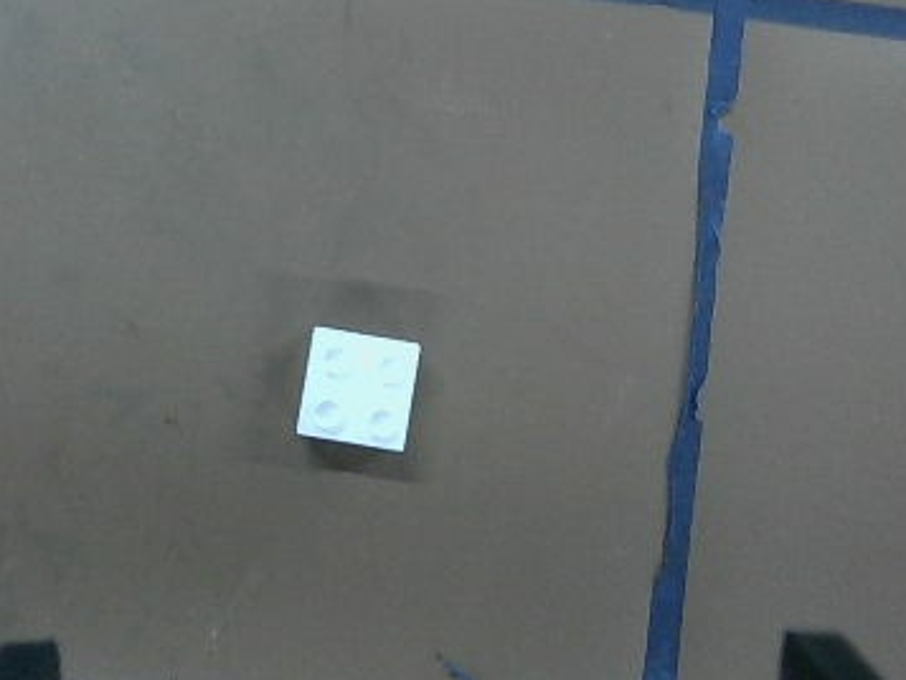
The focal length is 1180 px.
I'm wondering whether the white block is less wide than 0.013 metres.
no

